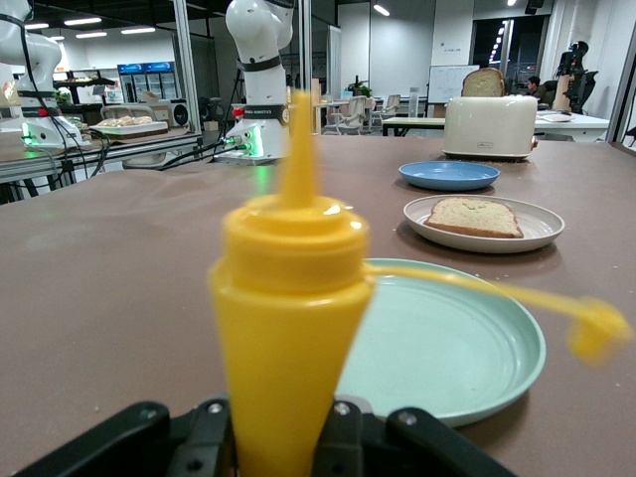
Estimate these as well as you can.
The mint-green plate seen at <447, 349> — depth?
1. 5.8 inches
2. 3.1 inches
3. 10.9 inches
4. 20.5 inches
3
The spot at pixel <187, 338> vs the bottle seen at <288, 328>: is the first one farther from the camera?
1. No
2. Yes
2
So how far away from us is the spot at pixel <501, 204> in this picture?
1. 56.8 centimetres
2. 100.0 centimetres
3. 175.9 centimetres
1
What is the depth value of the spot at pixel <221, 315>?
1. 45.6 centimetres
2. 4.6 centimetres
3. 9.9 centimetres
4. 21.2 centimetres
3
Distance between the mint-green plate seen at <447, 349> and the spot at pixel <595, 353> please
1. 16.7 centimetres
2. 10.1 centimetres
2
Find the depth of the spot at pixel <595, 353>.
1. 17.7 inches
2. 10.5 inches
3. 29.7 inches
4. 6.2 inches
2
